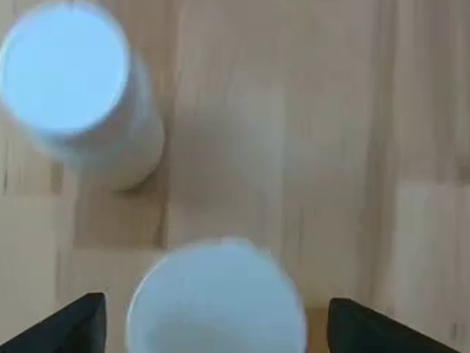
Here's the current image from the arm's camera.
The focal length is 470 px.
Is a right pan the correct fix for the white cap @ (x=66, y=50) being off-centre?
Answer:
No.
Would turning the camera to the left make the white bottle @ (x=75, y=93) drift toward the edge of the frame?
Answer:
No.
